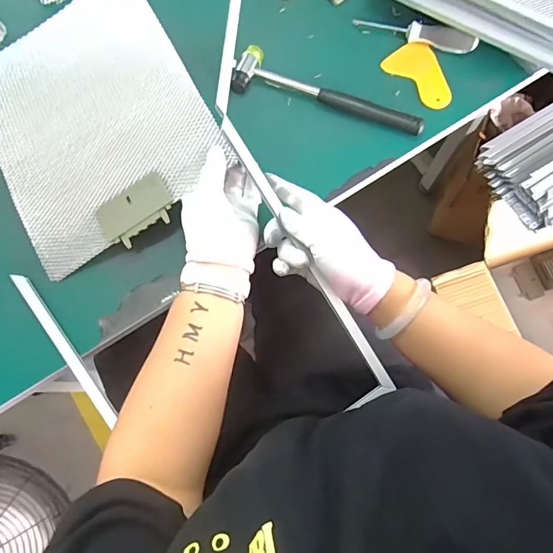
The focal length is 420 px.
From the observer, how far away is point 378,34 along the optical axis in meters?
0.556

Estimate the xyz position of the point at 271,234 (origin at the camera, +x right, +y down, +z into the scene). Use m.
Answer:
(-0.005, -0.042, 0.425)

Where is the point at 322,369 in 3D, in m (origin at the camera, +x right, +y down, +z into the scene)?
(0.059, 0.119, 0.542)

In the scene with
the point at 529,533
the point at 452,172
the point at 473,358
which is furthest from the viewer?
the point at 452,172

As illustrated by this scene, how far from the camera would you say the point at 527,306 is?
1021mm

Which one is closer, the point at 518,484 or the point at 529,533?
the point at 529,533

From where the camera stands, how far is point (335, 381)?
530 millimetres

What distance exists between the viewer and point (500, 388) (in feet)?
1.297

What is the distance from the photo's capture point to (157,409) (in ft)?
1.176

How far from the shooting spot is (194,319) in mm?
388

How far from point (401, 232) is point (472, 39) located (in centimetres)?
84.1

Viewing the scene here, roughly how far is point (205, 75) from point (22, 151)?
9.24 inches

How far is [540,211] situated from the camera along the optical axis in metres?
0.646

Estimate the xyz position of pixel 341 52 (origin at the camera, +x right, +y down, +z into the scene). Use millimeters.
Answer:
(86, -295, 556)

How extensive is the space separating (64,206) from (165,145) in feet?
0.452

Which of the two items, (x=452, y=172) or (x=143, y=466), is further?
(x=452, y=172)

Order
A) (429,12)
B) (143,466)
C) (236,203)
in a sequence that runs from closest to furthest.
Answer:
(143,466) < (236,203) < (429,12)

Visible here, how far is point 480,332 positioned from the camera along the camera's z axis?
15.71 inches

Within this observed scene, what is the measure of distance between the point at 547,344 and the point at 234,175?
933mm

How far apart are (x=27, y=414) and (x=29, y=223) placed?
2.835 ft

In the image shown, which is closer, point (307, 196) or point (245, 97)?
point (307, 196)

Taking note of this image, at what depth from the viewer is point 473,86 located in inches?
20.72

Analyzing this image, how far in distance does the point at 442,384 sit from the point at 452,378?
0.013m
